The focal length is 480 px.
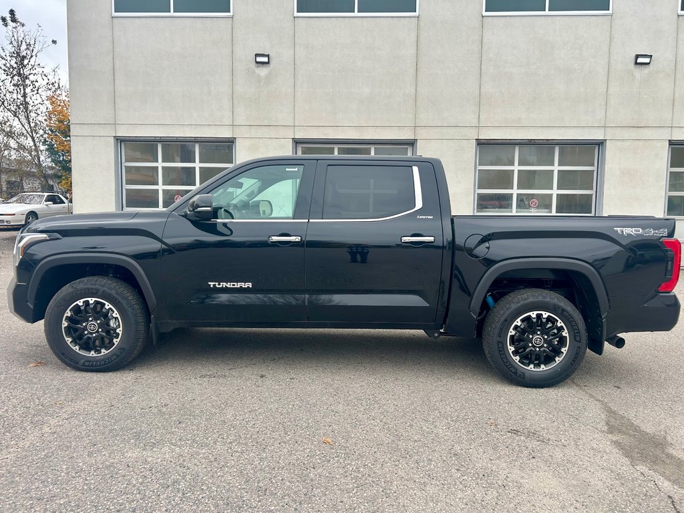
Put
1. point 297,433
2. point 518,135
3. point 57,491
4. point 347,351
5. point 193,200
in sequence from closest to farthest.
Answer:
point 57,491 < point 297,433 < point 193,200 < point 347,351 < point 518,135

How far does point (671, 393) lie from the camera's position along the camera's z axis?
13.5 ft

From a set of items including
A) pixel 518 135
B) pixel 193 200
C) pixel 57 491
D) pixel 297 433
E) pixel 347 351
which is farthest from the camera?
pixel 518 135

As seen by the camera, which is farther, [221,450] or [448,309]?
[448,309]

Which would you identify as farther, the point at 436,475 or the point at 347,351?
the point at 347,351

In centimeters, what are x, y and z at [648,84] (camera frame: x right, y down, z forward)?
(709, -398, 1111)

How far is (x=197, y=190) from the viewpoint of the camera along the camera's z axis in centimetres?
435

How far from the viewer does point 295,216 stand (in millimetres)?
4285

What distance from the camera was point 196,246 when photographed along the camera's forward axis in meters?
4.21

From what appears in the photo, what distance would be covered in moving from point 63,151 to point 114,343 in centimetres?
2709

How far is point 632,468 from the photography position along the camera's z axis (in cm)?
291

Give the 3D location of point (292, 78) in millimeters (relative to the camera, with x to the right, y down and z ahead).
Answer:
(-1173, -4253, 11469)

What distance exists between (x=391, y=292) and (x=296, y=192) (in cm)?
125

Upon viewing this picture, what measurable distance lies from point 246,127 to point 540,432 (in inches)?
393

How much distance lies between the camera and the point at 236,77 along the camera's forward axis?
11500mm

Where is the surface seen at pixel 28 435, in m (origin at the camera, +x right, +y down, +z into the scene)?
(-2.09, 1.19, 3.20)

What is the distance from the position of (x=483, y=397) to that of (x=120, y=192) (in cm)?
1077

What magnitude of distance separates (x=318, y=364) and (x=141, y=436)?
185 centimetres

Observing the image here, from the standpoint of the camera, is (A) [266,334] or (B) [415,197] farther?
(A) [266,334]

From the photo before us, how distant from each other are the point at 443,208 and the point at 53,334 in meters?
3.64

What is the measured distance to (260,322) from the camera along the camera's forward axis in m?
4.36

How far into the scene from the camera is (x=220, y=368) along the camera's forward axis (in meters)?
4.52

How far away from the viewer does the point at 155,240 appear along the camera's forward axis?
424 cm
